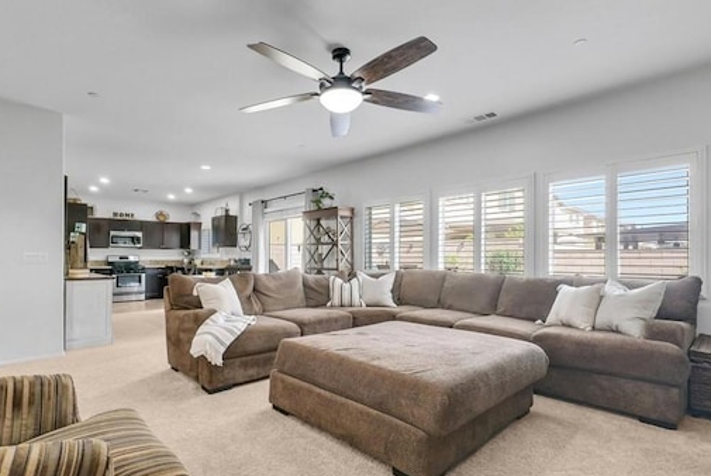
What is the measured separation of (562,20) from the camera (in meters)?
2.56

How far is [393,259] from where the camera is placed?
222 inches

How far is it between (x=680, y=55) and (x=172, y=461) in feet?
13.5

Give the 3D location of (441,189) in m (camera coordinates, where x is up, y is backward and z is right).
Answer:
(0.62, -5.07, 1.11)

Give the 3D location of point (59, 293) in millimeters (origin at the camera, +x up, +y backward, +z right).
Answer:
(-619, -4069, -3268)

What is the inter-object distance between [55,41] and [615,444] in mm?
4510

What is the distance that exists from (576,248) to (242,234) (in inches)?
285

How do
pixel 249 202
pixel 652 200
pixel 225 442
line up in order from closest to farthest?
1. pixel 225 442
2. pixel 652 200
3. pixel 249 202

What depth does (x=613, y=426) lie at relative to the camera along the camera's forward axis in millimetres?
2554

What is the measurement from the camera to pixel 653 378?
8.49 feet

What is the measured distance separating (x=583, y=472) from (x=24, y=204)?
5.23 metres

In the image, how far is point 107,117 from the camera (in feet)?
13.6

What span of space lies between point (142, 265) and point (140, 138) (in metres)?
5.91

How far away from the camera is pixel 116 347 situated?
4.52 meters

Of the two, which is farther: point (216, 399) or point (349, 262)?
point (349, 262)

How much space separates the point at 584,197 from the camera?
387cm

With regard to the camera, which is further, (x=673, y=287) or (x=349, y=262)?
(x=349, y=262)

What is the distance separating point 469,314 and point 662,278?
5.45 feet

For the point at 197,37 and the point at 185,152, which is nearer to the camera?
the point at 197,37

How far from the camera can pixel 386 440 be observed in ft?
6.30

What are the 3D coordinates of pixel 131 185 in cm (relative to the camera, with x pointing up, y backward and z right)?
(111, -804, -478)

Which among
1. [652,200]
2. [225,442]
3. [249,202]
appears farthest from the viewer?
[249,202]

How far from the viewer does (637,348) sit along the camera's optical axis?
2678mm
